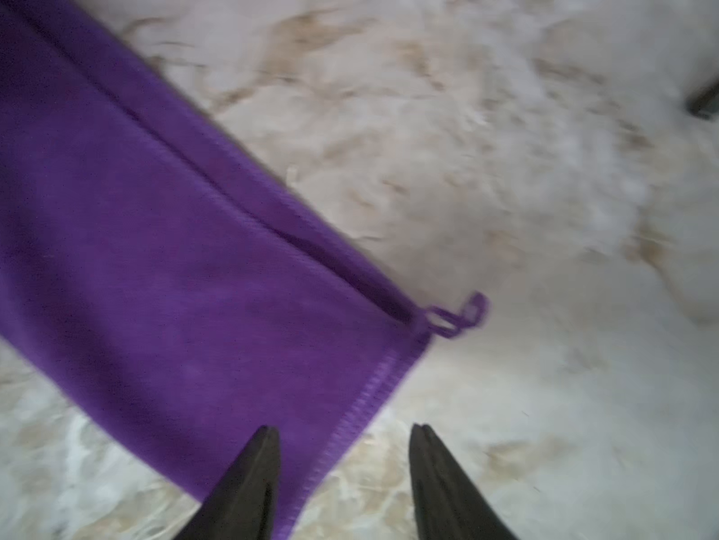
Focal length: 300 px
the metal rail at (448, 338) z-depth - metal rail not found
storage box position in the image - not in view
